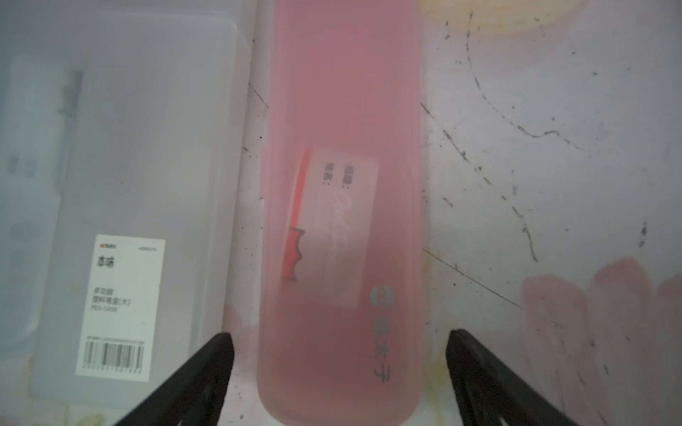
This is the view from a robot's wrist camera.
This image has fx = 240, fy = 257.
- The gripper should point straight at the frosted pink pencil case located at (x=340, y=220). How far must it move in each in-plane direction? Use cm. Roughly is fine. Number only. Positive means right and up.
= (0, 3)
- How far does the camera sit from the frosted pink pencil case? Use cm. Roughly is fine. Number only.
= 11
